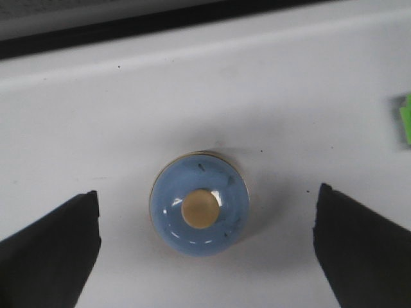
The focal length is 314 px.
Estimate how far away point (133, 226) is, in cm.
21.3
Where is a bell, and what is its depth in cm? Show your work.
Pixel: (200, 204)
Endpoints: (199, 151), (199, 255)
Size in the image = 255 - 151 = 104 px
Physical size ~ 6.1 cm
Depth = focal length * physical size / size in the image = 314 * 6.1 / 104 = 18.4 cm
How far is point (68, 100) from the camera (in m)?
0.22
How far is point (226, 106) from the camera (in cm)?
22.4
